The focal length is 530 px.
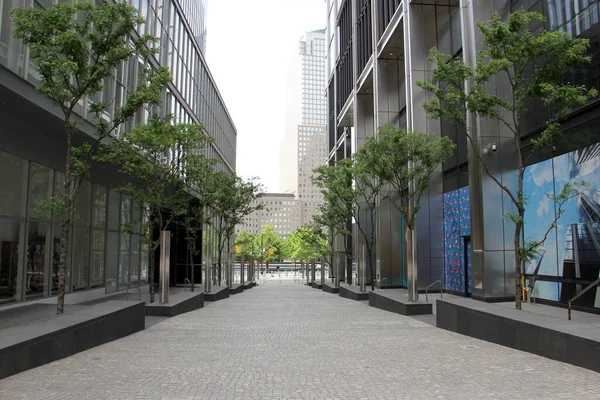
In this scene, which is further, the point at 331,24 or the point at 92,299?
the point at 331,24

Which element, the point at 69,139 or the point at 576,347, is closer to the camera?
the point at 576,347

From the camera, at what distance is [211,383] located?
6828mm

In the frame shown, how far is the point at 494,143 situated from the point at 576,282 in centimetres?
554

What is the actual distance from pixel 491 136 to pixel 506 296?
5.47 meters

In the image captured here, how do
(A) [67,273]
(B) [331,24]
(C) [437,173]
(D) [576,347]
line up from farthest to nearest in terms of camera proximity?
(B) [331,24]
(C) [437,173]
(A) [67,273]
(D) [576,347]

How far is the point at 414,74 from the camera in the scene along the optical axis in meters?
24.8

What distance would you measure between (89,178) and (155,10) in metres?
9.81

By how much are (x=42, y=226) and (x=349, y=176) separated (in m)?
15.2

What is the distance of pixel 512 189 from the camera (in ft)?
59.8

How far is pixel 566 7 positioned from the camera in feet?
51.0

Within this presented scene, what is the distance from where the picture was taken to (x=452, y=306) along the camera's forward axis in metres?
11.9

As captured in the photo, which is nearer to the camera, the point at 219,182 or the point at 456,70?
the point at 456,70

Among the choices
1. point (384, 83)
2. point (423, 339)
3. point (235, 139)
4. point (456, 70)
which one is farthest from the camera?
point (235, 139)

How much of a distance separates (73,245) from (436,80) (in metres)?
13.5

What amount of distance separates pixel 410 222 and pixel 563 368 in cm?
1147

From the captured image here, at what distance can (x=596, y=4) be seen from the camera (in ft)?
46.3

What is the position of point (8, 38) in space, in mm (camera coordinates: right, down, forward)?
(-6695, -3709, 12102)

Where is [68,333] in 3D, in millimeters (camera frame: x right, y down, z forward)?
(-3731, 2152, 8492)

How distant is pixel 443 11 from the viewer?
2509cm

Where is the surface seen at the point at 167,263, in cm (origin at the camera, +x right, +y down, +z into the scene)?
(-394, 189, 1567)

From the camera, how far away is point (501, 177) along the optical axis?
18.1 meters

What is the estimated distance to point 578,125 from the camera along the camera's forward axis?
1466 cm
